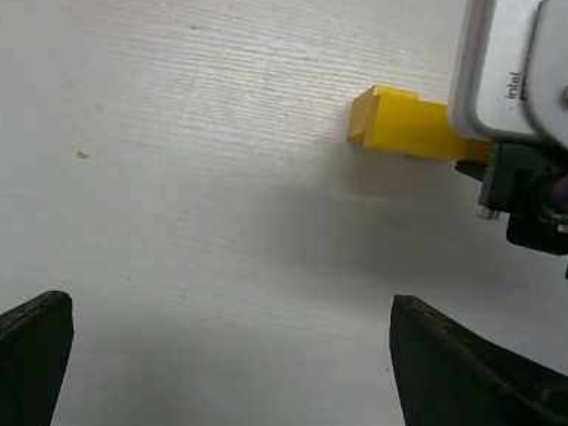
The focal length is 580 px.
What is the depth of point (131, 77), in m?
0.345
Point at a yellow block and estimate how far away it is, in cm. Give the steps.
Position in the image: (392, 119)
Opposite edges: (416, 155), (425, 101)
Span in pixels = sqrt((425 - 416)^2 + (155 - 101)^2) = 55 px
Real span ≈ 2.7 cm
Depth = focal length * real span / span in pixels = 580 * 2.7 / 55 = 28.5 cm
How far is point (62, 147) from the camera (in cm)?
34.7
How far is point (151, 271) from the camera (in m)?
0.354
